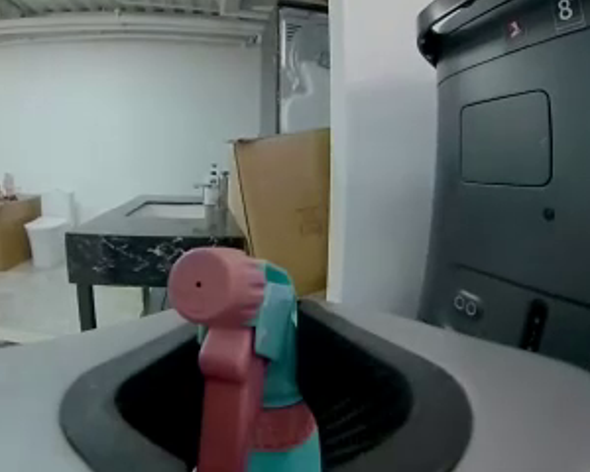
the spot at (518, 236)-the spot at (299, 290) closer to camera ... spot at (518, 236)
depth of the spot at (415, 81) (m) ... 0.66
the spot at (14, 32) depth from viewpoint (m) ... 1.87
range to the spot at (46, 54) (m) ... 2.27
